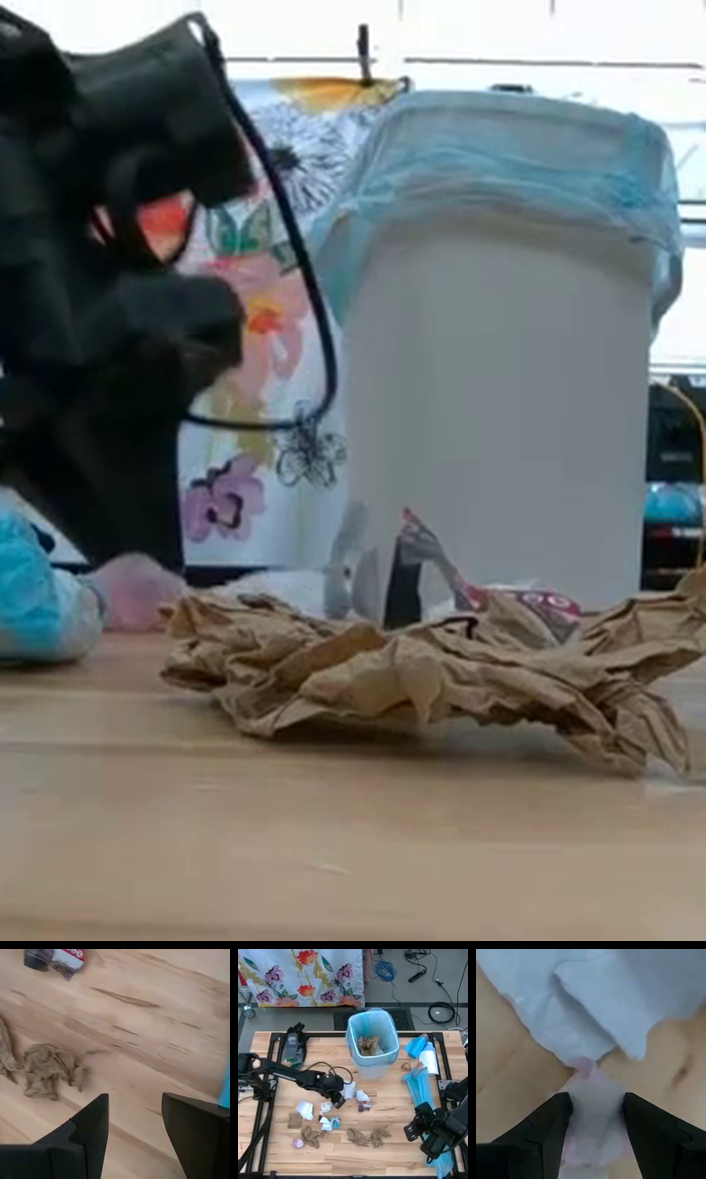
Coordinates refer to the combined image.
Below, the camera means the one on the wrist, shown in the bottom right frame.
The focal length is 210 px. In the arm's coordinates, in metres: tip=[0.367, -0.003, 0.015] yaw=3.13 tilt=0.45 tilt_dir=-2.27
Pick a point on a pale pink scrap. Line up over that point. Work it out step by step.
Pale pink scrap: at (591, 1102)
Spot straight below the gripper: (596, 1102)
Gap right in the image ≈ -0.003 m
Gap up in the image ≈ 0.000 m
Image right, in the arm's axes = (cos(yaw), sin(yaw)) = (cos(3.13), sin(3.13)) = (-1.000, 0.012)
Image up, in the arm's axes = (-sin(yaw), cos(yaw)) = (-0.012, -1.000)
Move = gap right × image right + gap up × image up = -0.003 × (-1.000, 0.012) + 0.000 × (-0.012, -1.000) = (0.003, 0.000) m
Target = tip + move = (0.367, -0.003) + (0.003, 0.000) = (0.370, -0.003) m
Length of the move = √(0.003² + 0.000²) = 0.003 m
Lined up to begin with (within 0.02 m)? 0.003 < 0.02, so yes
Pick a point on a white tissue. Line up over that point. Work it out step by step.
White tissue: at (627, 1000)
Spot straight below the gripper: (596, 1102)
Gap right in the image ≈ 0.020 m
Gap up in the image ≈ 0.056 m
Image right, in the arm's axes = (cos(yaw), sin(yaw)) = (cos(3.13), sin(3.13)) = (-1.000, 0.012)
Image up, in the arm's axes = (-sin(yaw), cos(yaw)) = (-0.012, -1.000)
Move = gap right × image right + gap up × image up = 0.020 × (-1.000, 0.012) + 0.056 × (-0.012, -1.000) = (-0.021, -0.056) m
Target = tip + move = (0.367, -0.003) + (-0.021, -0.056) = (0.346, -0.059) m
Length of the move = √((-0.021)² + (-0.056)²) = 0.060 m
Lined up to begin with (within 0.02 m)? 0.060 ≥ 0.02, so no
